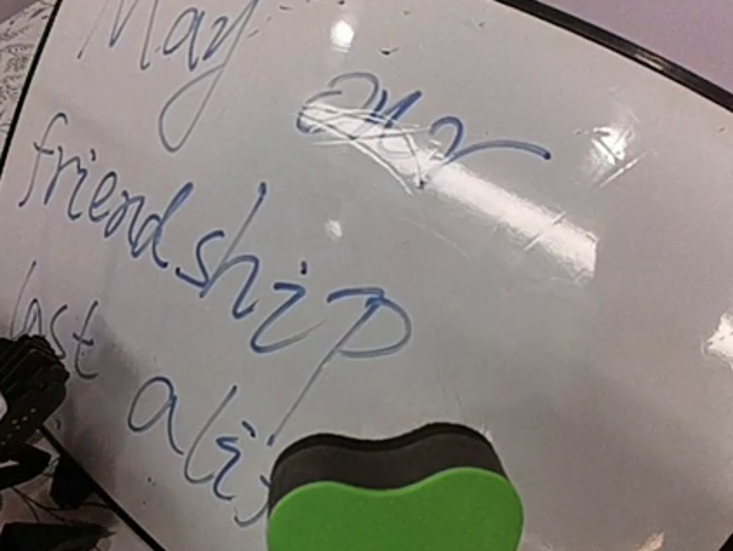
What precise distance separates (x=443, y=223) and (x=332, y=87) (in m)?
0.068

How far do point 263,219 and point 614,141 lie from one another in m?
0.134

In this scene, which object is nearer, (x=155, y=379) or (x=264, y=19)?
(x=264, y=19)

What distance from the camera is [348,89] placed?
215 mm

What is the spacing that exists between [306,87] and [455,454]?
0.175m

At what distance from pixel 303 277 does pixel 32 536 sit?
0.172 m

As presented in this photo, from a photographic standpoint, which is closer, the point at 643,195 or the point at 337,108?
the point at 643,195

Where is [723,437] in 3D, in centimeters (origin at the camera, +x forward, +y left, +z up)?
(16.4, -11.7, -5.2)

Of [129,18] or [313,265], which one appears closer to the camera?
[313,265]

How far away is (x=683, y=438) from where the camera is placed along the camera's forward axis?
0.558 ft

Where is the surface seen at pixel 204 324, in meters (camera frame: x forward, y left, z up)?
(0.247, 0.070, -0.020)

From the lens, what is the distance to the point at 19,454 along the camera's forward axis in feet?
0.914

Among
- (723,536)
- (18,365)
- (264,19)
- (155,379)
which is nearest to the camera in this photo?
(723,536)

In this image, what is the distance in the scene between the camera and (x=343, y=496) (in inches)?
3.07

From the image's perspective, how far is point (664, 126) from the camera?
17.0 centimetres

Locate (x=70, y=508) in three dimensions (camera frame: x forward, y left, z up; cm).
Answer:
(29.8, 17.4, -13.3)

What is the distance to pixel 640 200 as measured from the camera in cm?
17.4

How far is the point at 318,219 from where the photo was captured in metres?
0.222

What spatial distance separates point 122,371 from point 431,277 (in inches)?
6.42

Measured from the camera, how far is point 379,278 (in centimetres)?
21.3

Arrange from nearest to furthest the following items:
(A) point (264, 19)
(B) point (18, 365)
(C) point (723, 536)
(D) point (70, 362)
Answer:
(C) point (723, 536) → (B) point (18, 365) → (A) point (264, 19) → (D) point (70, 362)

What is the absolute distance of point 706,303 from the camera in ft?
0.546

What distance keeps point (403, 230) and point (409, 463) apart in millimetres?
131
